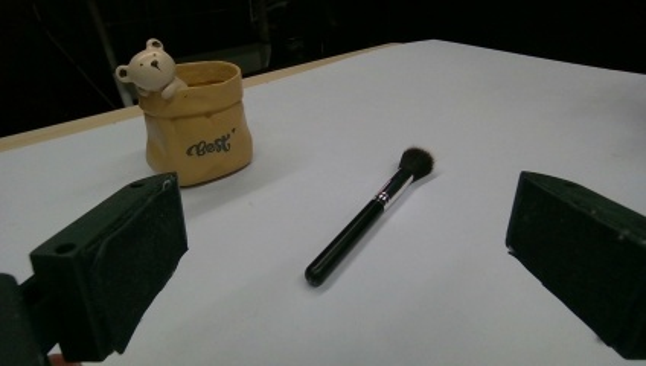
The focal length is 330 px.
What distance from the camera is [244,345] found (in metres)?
0.151

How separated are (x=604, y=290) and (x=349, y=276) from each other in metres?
0.128

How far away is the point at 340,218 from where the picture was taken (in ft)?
0.728

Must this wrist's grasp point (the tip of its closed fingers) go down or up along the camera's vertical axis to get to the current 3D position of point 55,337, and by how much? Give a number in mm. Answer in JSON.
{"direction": "down", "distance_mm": 26}

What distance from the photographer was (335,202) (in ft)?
0.775

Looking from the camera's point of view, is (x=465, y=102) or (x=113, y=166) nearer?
(x=113, y=166)

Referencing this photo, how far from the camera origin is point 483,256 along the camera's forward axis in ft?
0.635

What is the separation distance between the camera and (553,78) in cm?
46.2

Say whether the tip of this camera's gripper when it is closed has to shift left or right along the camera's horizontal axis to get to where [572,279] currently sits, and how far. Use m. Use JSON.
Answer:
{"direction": "right", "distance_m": 0.045}

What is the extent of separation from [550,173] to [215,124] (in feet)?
0.872

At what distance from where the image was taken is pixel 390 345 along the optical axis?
15.0 cm

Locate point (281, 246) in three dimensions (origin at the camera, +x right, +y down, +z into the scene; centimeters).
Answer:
(-2.6, 3.8, 20.1)

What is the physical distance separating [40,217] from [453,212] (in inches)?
11.12

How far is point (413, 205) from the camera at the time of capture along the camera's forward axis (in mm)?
234

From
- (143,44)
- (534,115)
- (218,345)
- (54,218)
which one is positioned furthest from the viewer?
(143,44)

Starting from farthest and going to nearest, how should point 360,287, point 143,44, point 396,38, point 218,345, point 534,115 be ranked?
point 143,44
point 396,38
point 534,115
point 360,287
point 218,345

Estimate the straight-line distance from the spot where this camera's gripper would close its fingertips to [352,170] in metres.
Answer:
0.161

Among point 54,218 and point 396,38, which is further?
point 396,38

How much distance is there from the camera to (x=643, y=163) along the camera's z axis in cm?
27.5

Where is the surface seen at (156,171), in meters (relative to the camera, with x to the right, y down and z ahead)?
(-0.128, -0.009, 0.252)

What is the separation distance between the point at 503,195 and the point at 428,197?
0.181 feet

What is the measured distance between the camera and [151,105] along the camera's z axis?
222mm

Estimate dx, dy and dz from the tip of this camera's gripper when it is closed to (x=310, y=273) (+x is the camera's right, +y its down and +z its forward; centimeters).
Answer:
(-1.7, 4.6, 6.4)

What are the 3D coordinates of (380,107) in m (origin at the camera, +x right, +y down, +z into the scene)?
(0.065, -0.086, 0.378)

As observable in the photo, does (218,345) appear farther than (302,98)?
No

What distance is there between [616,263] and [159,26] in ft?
5.519
